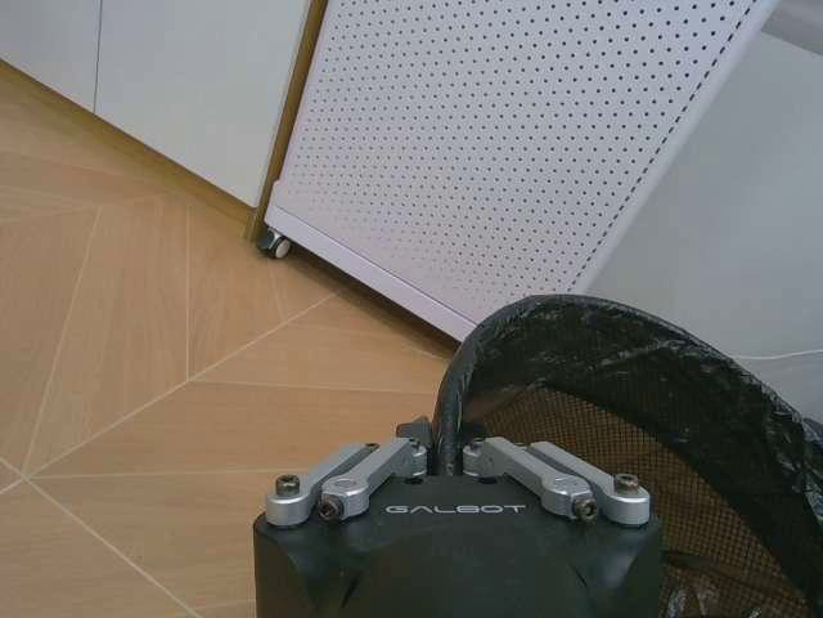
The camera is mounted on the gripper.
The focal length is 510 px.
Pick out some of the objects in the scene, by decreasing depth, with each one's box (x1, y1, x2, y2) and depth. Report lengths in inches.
white cabinet: [0, 0, 100, 109], 37.2 in
white cabinet: [96, 0, 307, 206], 33.9 in
white pegboard rack: [266, 0, 775, 339], 29.5 in

